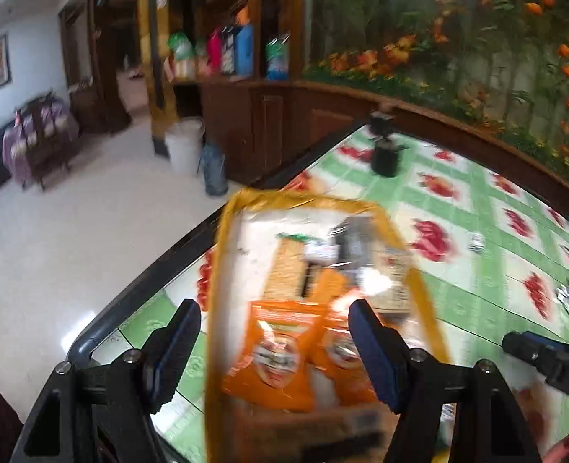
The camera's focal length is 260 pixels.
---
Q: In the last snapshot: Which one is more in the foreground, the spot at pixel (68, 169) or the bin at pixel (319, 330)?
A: The bin at pixel (319, 330).
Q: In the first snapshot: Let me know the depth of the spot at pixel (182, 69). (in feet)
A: 4.9 feet.
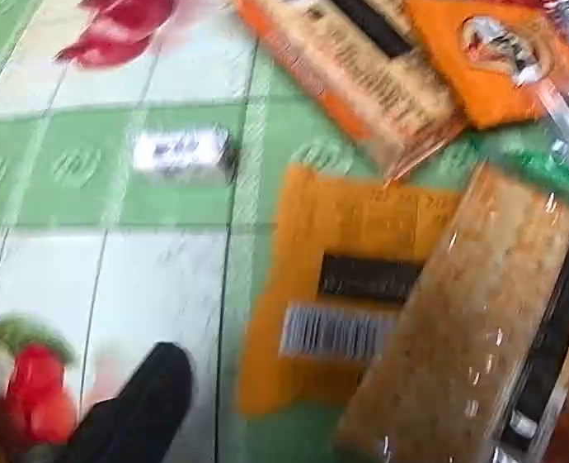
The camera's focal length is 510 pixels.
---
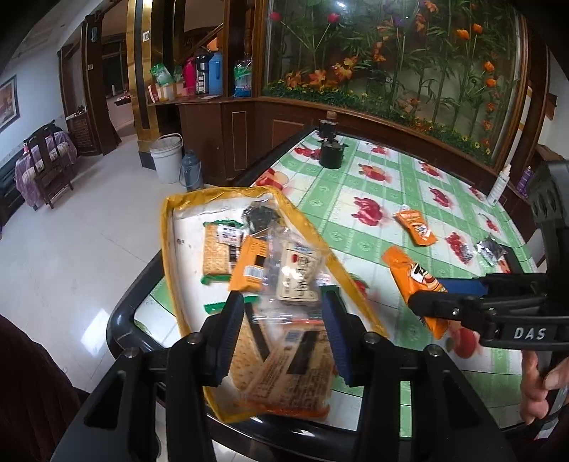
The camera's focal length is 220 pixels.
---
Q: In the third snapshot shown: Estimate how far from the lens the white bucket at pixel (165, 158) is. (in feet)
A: 5.2 feet.
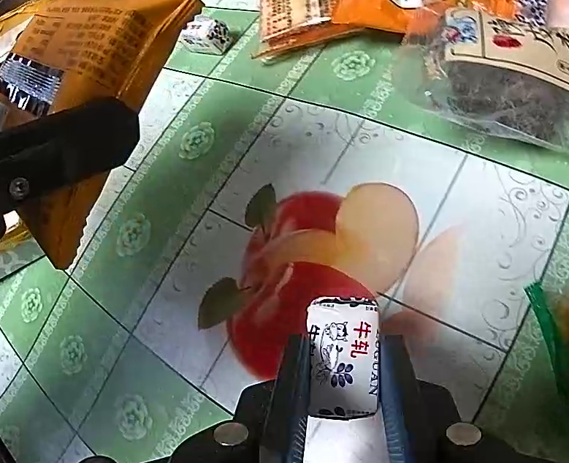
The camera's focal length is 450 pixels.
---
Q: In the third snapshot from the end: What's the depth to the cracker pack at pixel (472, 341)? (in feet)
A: 0.4 feet.
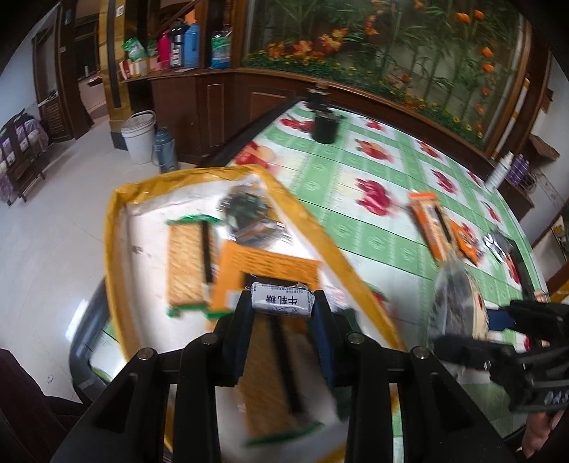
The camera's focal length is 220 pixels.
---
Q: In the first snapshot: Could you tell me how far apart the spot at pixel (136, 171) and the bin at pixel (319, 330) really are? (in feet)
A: 7.7 feet.
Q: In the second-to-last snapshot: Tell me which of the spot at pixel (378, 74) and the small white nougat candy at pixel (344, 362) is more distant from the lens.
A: The spot at pixel (378, 74).
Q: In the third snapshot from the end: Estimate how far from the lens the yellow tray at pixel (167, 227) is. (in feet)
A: 0.8 feet.
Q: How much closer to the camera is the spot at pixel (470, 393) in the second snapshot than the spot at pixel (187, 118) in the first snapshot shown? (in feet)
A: 5.8 feet.
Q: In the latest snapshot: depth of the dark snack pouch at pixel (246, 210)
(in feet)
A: 0.8 feet.
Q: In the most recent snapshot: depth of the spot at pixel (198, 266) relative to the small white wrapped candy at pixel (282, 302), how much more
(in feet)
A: 0.2 feet.
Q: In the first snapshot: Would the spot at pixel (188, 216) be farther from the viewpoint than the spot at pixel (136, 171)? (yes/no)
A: No.
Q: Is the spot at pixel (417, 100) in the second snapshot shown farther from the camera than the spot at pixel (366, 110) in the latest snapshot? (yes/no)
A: No.
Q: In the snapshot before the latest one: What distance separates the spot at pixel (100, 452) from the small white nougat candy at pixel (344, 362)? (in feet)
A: 0.4 feet.
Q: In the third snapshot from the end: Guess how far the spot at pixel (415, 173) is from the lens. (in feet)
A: 1.8 feet.
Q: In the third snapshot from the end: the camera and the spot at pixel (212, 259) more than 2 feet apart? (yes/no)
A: No.
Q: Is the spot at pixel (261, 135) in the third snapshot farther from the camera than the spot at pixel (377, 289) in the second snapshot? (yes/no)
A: Yes.
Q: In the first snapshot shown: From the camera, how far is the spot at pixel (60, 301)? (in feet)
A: 3.2 feet.
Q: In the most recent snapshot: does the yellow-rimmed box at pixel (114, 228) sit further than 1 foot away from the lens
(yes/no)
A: No.
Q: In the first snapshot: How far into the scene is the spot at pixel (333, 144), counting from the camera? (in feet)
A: 1.7 feet.
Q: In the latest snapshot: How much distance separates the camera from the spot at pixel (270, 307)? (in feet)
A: 0.4 feet.
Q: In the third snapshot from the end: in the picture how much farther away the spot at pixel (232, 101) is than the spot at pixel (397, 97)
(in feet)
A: 0.7 feet.
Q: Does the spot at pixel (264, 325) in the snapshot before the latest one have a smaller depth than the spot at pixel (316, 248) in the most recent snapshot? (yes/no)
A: Yes.
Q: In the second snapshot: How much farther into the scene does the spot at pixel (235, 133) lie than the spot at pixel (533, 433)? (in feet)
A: 0.3 feet.
